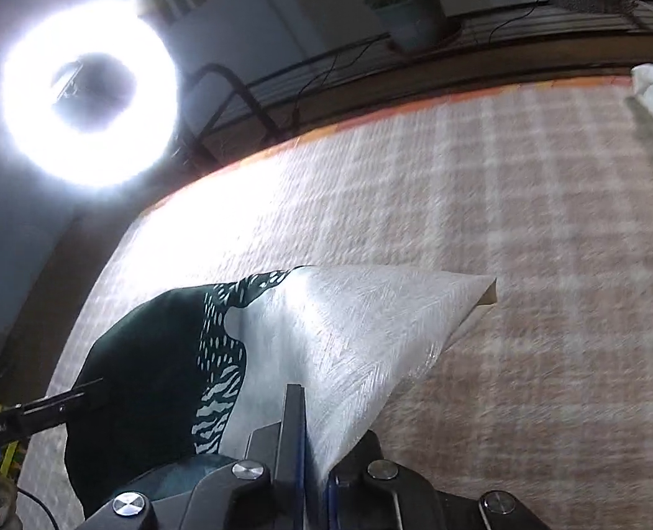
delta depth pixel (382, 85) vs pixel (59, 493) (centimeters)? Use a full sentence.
The distance from the camera to pixel (382, 85) exceeds that to pixel (59, 493) by 42.8 cm.

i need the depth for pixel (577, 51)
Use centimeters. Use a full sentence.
The camera is separated from pixel (577, 51) by 52.4 cm.

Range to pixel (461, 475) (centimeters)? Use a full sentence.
The z-distance from the camera to pixel (461, 475) is 16.4 cm.

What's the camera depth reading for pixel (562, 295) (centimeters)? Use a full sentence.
Along the camera's viewing axis, pixel (562, 295) is 19.4 cm out.

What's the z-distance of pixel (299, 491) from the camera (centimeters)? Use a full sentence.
Pixel (299, 491) appears at a camera distance of 6.9 cm.

